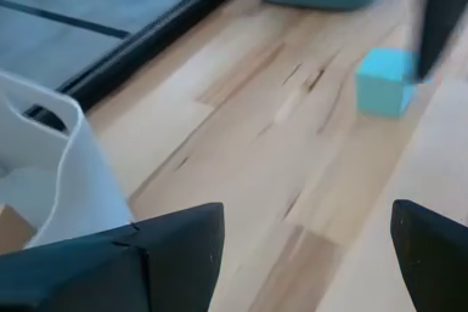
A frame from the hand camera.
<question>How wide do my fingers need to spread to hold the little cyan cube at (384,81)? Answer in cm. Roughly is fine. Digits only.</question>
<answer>3</answer>
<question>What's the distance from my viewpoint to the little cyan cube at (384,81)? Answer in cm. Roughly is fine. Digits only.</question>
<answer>23</answer>
